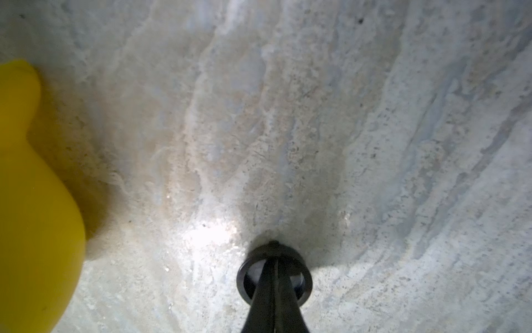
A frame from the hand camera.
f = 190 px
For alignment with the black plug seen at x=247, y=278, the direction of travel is left.
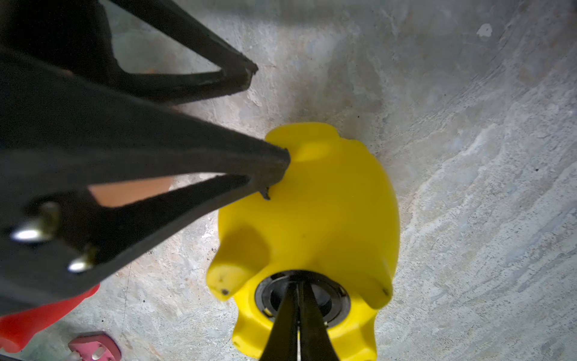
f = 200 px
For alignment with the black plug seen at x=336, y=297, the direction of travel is right.
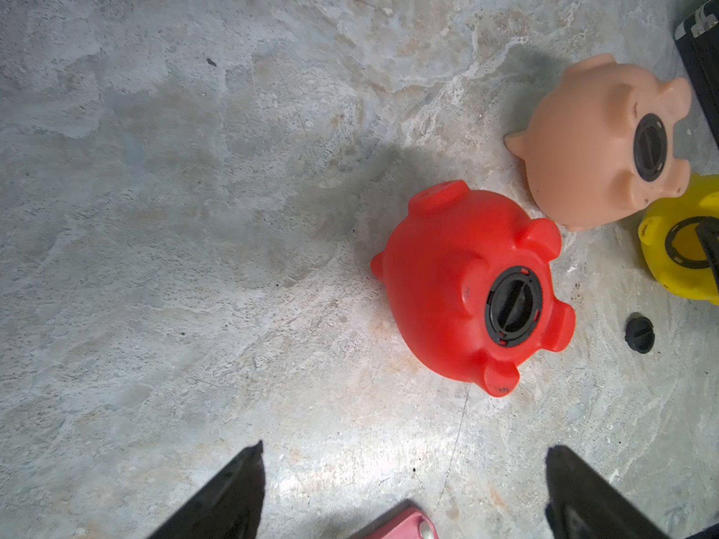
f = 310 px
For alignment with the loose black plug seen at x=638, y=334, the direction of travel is right.
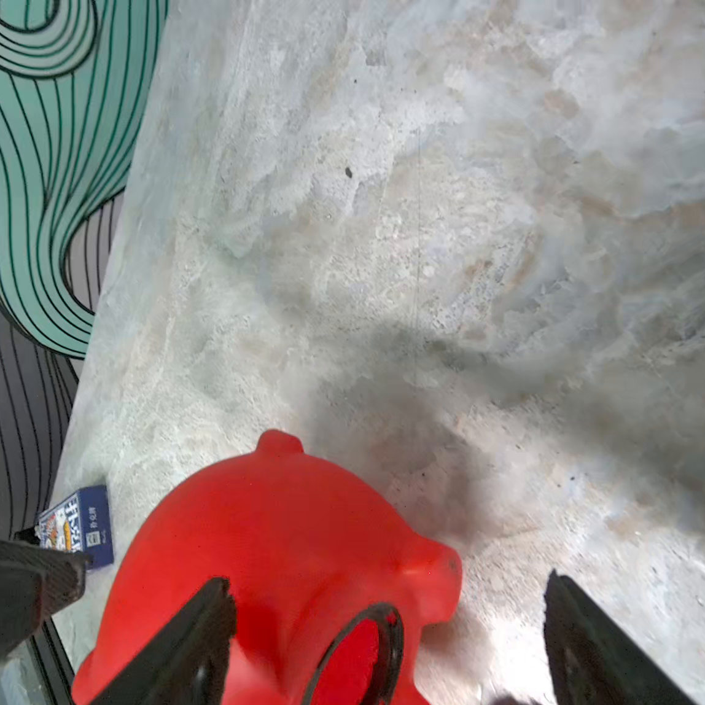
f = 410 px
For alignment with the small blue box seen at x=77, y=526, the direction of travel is left.
